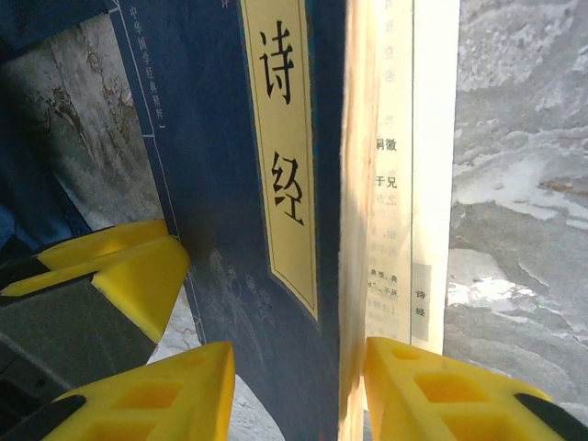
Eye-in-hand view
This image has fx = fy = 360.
sensor-to-spot at (398,300) distance (centimeters)	13
the spot at (83,210) or the spot at (56,323) in front	spot at (56,323)
the spot at (471,249) depth (from camera) (centimeters)	10
estimated depth of the spot at (312,29) (centimeters)	7
range to the spot at (409,227) (centimeters)	11
